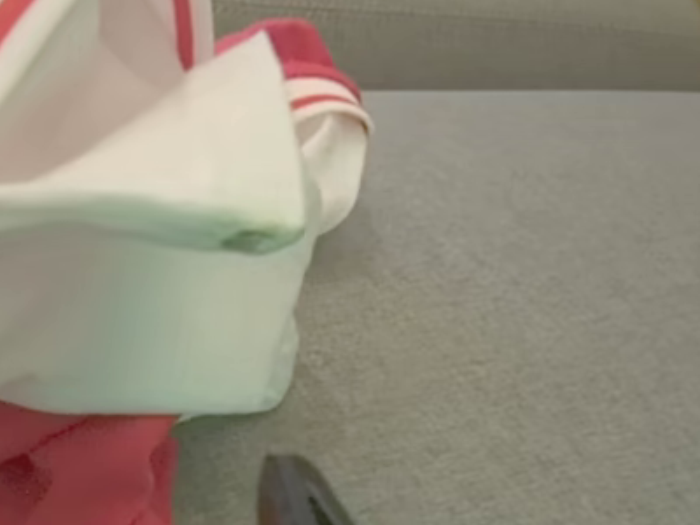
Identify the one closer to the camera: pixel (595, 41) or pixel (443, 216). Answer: Pixel (443, 216)
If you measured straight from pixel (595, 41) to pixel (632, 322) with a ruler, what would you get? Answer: 414mm
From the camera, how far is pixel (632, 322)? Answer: 326mm
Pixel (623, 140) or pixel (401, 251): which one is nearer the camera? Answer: Pixel (401, 251)
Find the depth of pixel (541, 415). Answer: 268mm
